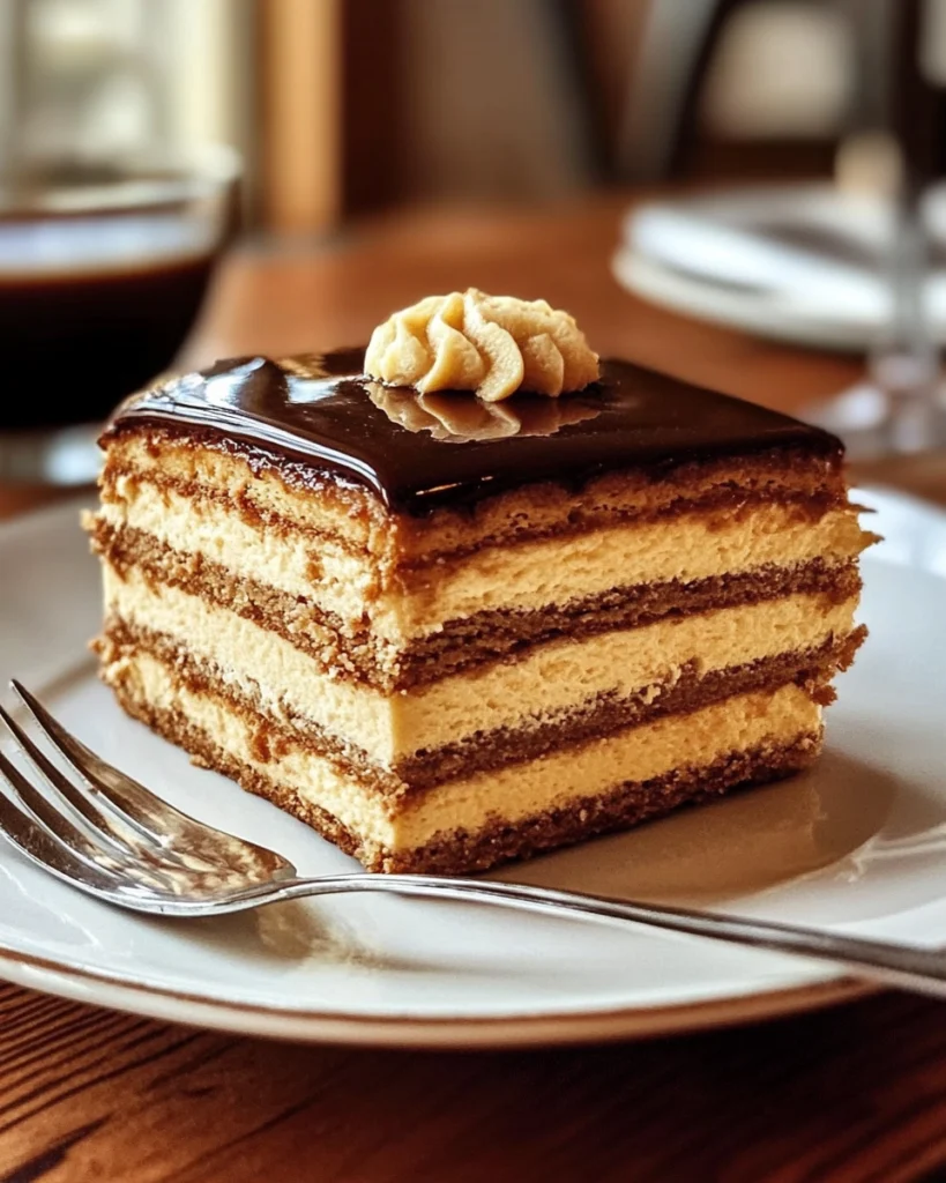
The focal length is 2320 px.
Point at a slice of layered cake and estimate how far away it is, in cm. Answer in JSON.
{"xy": [474, 582], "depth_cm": 27.6}
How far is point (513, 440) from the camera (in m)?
0.277
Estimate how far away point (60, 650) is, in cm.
33.8
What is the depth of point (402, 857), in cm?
28.1
